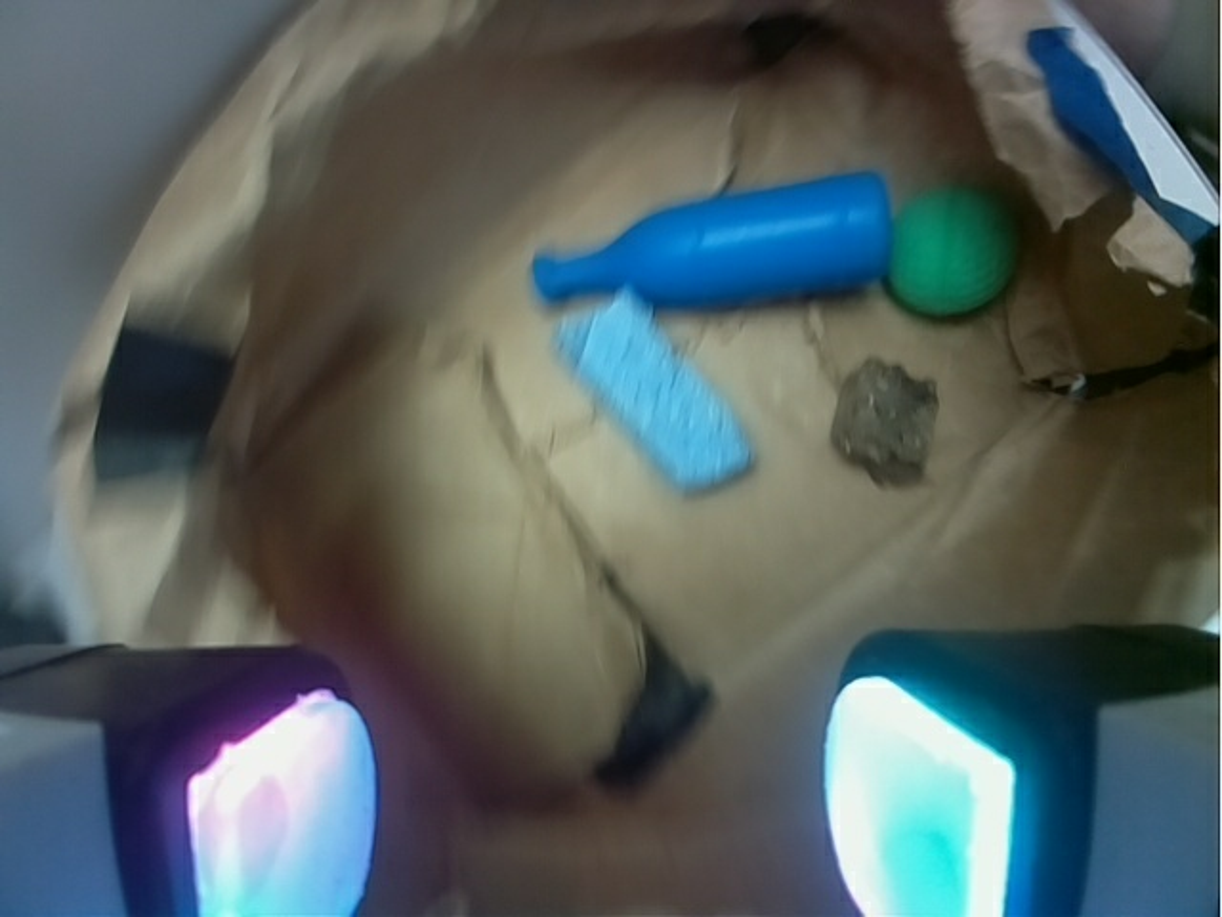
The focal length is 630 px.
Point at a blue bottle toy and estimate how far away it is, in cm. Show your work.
Pixel: (737, 245)
Endpoints: (534, 276), (891, 226)
Size in pixels = √((891 - 534)² + (276 - 226)²) = 360 px
Real size ≈ 11.0 cm
Distance from the camera = focal length · real size / size in pixels = 630 · 11.0 / 360 = 19.2 cm
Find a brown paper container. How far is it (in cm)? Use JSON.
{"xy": [384, 285], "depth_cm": 21.8}
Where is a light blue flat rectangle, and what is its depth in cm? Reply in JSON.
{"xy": [653, 394], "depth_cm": 19.3}
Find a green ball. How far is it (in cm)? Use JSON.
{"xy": [953, 251], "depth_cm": 18.5}
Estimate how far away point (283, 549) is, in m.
0.224
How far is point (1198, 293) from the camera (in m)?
0.099
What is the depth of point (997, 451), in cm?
20.2
